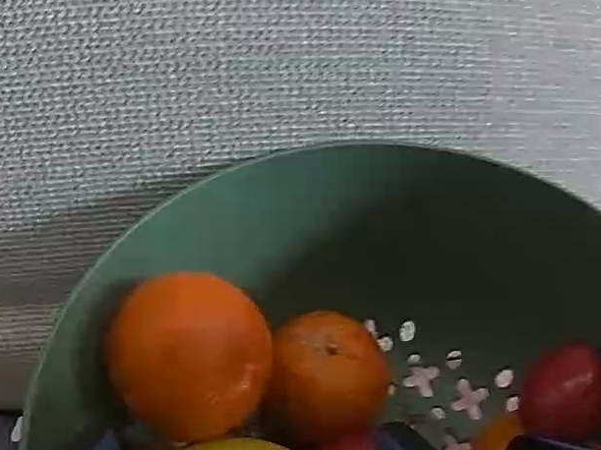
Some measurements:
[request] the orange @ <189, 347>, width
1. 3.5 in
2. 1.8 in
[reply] 2.
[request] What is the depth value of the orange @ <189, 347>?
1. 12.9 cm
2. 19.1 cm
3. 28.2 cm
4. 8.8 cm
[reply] 2.
